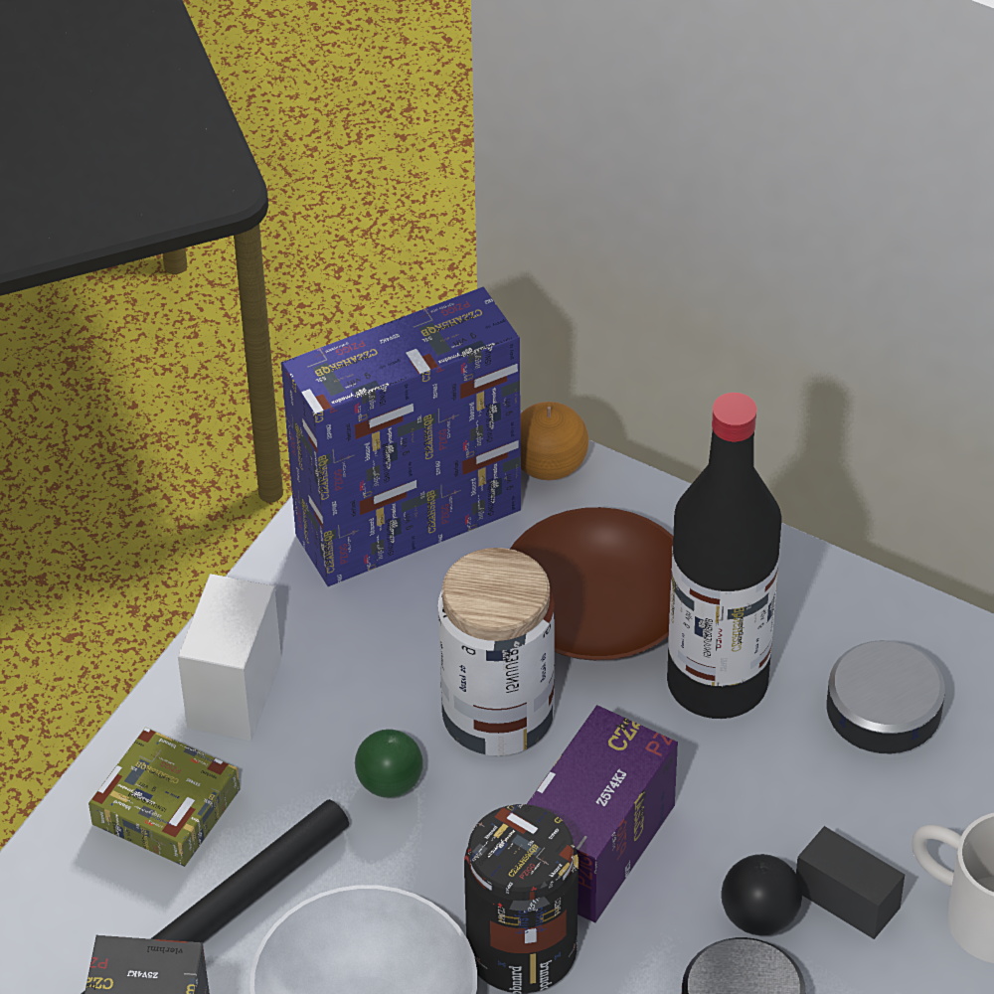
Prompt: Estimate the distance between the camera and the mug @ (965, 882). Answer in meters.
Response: About 2.37m

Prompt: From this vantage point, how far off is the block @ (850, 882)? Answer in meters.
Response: About 2.41m

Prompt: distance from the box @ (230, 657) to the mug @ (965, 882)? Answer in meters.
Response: About 0.55m

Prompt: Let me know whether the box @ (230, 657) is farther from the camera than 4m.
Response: No

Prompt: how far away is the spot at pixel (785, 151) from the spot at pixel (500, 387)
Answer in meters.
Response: About 0.28m

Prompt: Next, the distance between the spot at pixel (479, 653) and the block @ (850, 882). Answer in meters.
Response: About 0.30m

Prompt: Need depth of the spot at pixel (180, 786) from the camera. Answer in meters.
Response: About 2.49m

